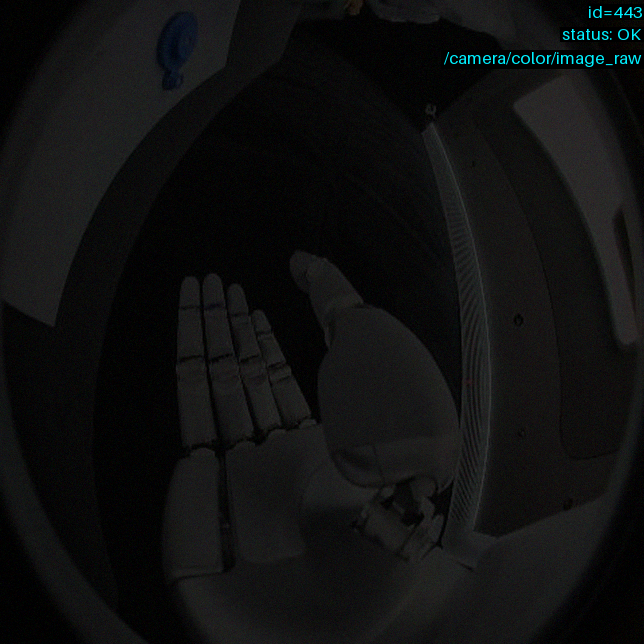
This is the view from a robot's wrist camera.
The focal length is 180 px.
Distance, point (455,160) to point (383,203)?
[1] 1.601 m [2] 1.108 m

[1] 1.601 m

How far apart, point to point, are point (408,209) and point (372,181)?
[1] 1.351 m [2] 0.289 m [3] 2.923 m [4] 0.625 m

[2] 0.289 m

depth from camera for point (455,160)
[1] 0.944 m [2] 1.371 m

[2] 1.371 m

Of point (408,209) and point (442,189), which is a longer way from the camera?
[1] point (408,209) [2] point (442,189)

[2] point (442,189)

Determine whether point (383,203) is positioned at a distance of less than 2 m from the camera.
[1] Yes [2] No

[1] Yes

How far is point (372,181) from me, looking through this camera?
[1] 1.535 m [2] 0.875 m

[2] 0.875 m

